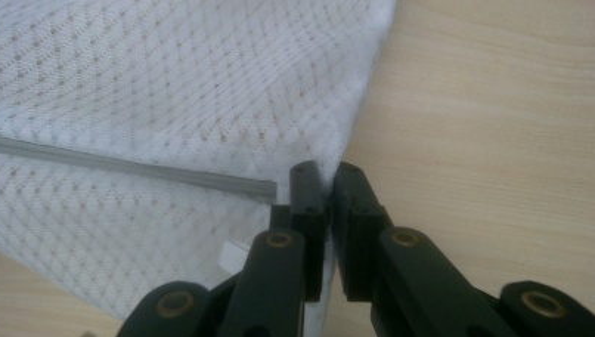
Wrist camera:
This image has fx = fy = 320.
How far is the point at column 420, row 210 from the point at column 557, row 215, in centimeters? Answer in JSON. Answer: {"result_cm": 7.1}
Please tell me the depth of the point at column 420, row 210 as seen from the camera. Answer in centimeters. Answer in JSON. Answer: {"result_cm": 18.0}
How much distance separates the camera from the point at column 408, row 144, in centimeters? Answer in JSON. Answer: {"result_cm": 18.0}
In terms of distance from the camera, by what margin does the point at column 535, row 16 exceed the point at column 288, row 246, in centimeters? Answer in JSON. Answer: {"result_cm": 10.3}
